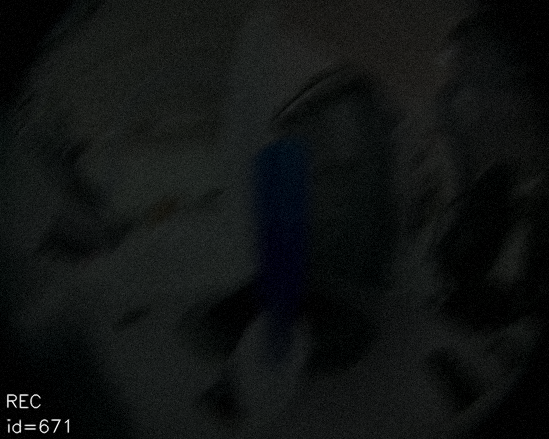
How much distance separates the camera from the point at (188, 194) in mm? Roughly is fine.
~3652 mm
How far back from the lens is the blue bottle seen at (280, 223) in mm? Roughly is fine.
~58 mm
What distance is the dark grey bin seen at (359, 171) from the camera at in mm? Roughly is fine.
~303 mm
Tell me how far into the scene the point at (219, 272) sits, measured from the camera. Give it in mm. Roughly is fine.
~392 mm
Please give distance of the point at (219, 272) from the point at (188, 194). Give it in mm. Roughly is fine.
~4332 mm
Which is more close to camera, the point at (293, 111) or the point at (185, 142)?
the point at (293, 111)
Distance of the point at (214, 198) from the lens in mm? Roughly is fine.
~1654 mm
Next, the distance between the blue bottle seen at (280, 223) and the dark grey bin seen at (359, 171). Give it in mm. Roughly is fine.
~347 mm
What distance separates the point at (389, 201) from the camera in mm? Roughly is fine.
~293 mm
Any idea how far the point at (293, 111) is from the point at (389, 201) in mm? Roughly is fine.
~534 mm
